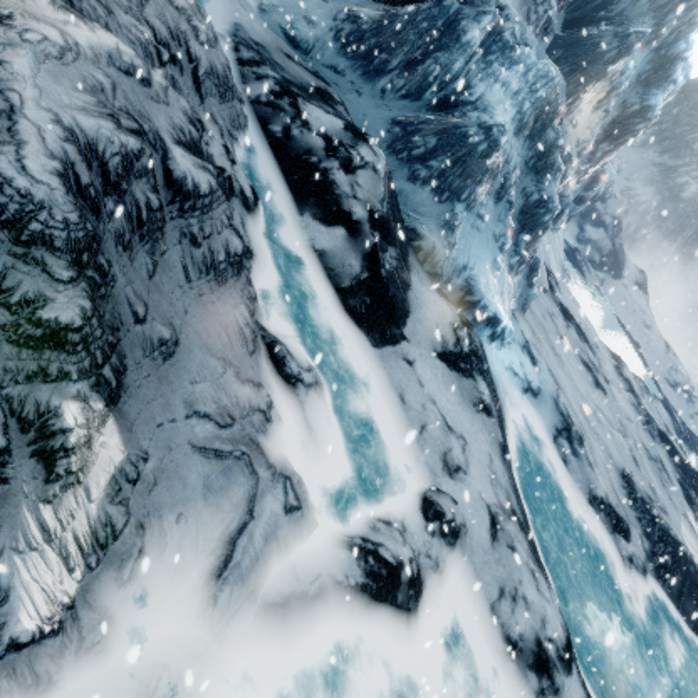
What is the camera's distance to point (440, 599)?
8.05 m

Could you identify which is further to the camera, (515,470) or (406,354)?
(515,470)

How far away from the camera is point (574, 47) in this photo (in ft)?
85.1

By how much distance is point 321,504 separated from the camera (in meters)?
7.17

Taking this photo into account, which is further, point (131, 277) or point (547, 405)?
point (547, 405)

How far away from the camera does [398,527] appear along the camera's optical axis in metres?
7.73

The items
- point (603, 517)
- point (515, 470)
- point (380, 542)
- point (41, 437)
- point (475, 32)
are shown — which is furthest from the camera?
point (603, 517)

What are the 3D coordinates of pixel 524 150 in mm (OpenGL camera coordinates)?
(5764, 6559, -17162)

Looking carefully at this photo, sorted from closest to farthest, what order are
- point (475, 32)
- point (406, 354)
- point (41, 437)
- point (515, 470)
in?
point (41, 437) < point (406, 354) < point (515, 470) < point (475, 32)

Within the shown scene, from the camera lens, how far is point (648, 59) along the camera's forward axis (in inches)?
1156

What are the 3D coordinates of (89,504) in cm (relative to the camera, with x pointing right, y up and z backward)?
(-203, -120, -431)

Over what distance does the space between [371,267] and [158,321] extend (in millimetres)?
5491

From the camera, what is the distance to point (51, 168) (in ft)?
12.9

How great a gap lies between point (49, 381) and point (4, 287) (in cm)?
74

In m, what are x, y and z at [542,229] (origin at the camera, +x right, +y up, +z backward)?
(6.59, 4.11, -17.93)

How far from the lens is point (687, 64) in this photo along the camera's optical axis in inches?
1259

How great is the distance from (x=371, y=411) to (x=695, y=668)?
16079 millimetres

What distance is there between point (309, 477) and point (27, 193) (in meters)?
4.65

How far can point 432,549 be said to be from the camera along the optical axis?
8.18 m

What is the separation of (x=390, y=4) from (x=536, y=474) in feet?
45.6

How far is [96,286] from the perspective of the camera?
4390 millimetres

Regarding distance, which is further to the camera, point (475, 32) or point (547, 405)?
point (547, 405)

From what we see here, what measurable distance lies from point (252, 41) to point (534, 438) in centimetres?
1238
